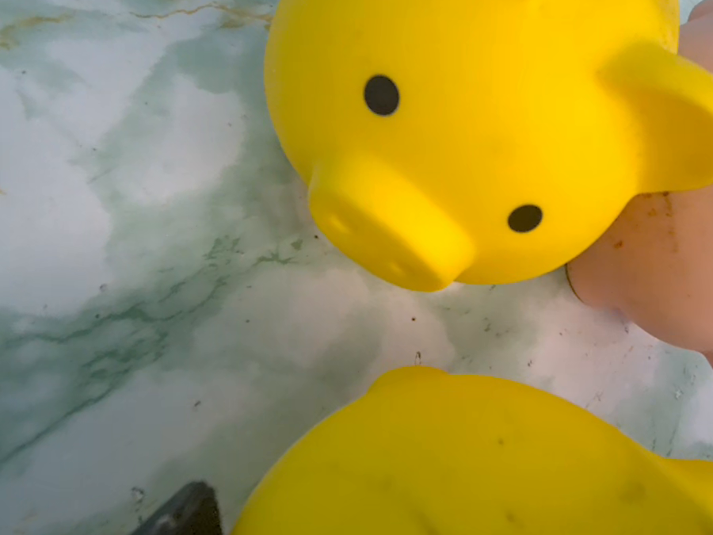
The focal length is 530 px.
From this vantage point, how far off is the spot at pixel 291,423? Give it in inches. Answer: roughly 5.7 in
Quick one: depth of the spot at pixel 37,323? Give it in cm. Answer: roughly 13.0 cm
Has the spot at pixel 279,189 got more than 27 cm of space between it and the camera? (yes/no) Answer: no
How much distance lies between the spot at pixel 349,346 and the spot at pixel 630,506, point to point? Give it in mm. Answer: roughly 86 mm
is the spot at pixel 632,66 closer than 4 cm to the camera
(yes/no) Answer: no
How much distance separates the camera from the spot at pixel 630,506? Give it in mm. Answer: roughly 82 mm
